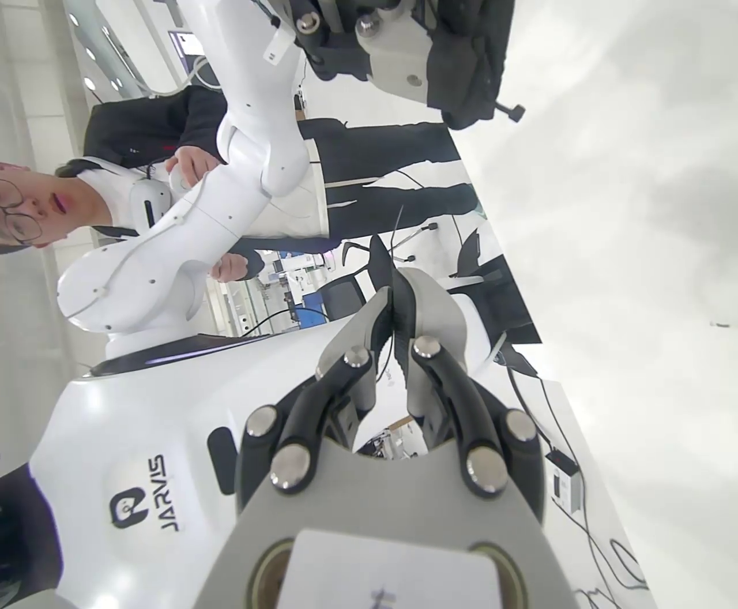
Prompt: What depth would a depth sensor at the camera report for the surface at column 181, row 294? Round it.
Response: 0.39m.

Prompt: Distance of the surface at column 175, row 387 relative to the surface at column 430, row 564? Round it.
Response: 0.36m.

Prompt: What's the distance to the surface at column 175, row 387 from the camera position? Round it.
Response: 0.29m.

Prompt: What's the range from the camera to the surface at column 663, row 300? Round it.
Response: 0.28m.

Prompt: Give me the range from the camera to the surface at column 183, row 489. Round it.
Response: 0.25m.

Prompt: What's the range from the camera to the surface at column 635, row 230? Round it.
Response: 0.28m.

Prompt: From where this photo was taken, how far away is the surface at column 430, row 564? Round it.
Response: 0.04m.

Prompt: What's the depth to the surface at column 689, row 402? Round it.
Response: 0.28m.

